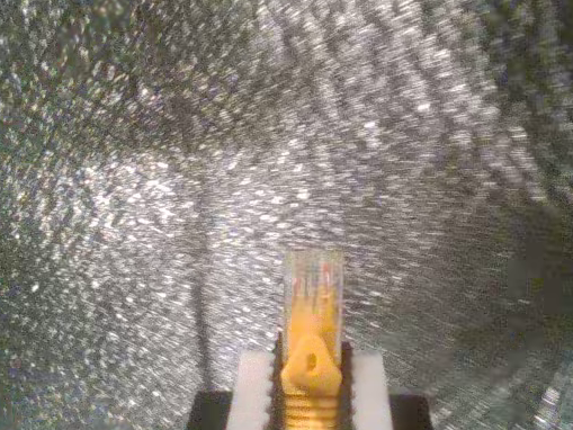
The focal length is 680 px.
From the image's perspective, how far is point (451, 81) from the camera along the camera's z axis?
0.327m

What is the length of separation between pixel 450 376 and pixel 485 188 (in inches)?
4.19

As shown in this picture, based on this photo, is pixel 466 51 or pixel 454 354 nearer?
pixel 466 51

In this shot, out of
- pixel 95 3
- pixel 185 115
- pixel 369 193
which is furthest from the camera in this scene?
pixel 369 193

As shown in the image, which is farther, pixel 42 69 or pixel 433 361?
pixel 433 361

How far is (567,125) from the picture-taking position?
1.144 feet

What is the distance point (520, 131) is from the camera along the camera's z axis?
34.3 cm

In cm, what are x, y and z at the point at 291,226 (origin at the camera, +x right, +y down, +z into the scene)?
(0.2, 0.6, 33.5)

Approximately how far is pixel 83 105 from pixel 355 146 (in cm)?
12.4

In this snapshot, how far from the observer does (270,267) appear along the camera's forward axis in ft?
1.113

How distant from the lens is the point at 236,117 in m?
0.313

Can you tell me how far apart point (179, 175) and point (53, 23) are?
3.19 inches

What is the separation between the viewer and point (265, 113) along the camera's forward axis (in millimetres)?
314

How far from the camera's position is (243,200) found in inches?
12.86

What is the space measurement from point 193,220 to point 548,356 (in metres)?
0.217

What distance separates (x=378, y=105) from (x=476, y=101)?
5.0 centimetres

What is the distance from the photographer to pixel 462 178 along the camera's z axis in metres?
0.345

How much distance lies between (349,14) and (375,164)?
2.84 inches

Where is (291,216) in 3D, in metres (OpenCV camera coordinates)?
(0.002, 0.001, 0.334)

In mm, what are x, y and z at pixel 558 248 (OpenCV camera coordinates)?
(149, 18, 370)

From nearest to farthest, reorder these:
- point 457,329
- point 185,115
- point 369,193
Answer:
point 185,115
point 369,193
point 457,329

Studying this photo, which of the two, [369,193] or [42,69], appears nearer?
[42,69]

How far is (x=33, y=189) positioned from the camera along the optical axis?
0.305m
